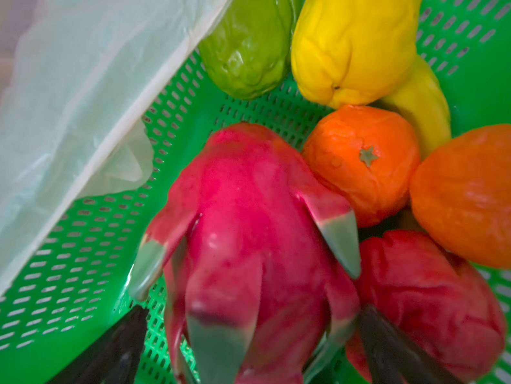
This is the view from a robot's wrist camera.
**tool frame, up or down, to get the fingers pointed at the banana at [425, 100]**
In the tool frame, the vertical direction toward the banana at [425, 100] is up.

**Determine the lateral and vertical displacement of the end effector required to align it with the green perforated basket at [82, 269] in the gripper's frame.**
Aligning the claw with the green perforated basket at [82, 269] in the gripper's own frame takes 124 millimetres to the left and 31 millimetres down.

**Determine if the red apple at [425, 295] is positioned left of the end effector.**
no

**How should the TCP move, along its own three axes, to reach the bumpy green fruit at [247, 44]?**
Should be 2 millimetres to the left, 103 millimetres up and 86 millimetres forward.

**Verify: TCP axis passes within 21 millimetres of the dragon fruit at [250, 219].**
no

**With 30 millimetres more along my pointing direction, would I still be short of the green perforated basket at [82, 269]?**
yes

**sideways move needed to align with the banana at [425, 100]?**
Close to 104 millimetres to the right.

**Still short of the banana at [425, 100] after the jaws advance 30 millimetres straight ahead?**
yes

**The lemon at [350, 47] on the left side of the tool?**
no

